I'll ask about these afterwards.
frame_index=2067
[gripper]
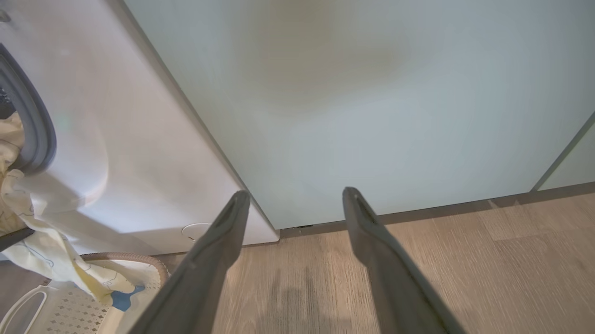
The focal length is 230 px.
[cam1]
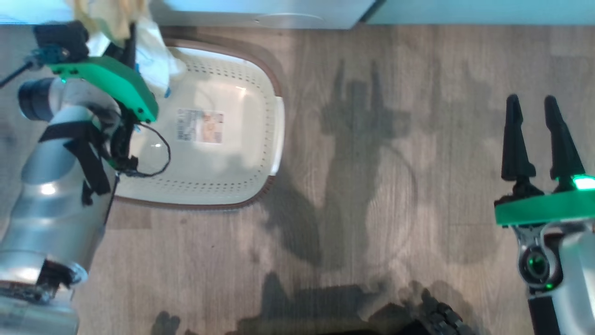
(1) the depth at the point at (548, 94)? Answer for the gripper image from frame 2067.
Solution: about 212 mm
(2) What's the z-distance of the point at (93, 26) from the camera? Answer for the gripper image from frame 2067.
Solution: about 157 mm
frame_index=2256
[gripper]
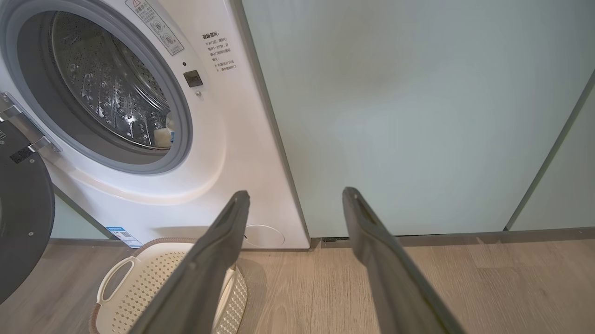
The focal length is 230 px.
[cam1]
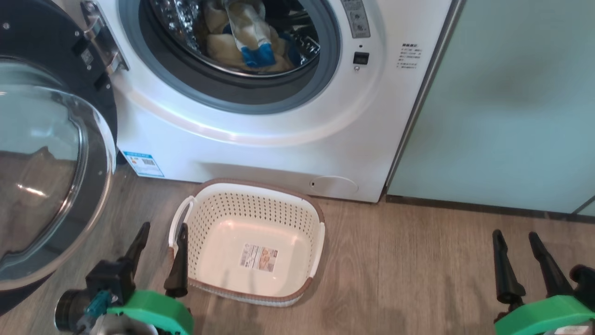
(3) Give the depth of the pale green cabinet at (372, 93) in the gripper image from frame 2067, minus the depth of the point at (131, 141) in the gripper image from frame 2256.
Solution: -340 mm
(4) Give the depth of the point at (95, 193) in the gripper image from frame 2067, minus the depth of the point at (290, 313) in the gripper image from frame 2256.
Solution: -183 mm
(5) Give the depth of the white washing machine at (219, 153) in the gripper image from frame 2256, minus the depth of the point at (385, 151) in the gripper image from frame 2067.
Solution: 154 mm
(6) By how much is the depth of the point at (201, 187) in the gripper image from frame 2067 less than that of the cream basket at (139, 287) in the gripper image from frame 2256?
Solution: 236 mm
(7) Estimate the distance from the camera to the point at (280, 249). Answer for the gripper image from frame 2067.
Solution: about 471 mm
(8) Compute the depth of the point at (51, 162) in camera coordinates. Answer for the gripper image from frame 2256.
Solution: about 488 mm
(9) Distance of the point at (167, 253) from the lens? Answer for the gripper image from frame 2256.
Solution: about 581 mm
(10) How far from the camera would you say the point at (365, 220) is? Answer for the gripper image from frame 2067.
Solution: about 85 mm
